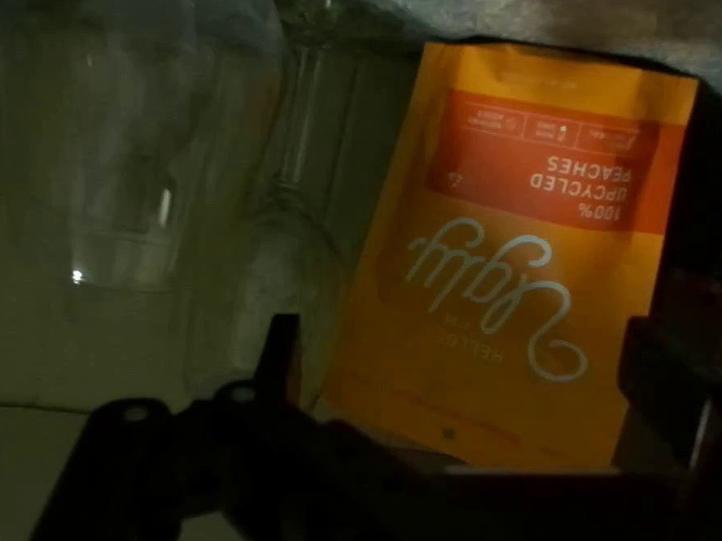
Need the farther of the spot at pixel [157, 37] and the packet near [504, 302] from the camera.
Looks like the packet near [504, 302].
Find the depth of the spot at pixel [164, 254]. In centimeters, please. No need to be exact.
The camera is 19cm from the spot at pixel [164, 254].
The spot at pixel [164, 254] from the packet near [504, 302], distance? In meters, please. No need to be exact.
Approximately 0.14m.
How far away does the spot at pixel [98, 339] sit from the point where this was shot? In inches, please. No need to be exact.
15in, roughly.
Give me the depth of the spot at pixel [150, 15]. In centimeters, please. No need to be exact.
Roughly 18cm from the viewpoint.
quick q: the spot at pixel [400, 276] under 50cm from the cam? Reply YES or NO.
YES.
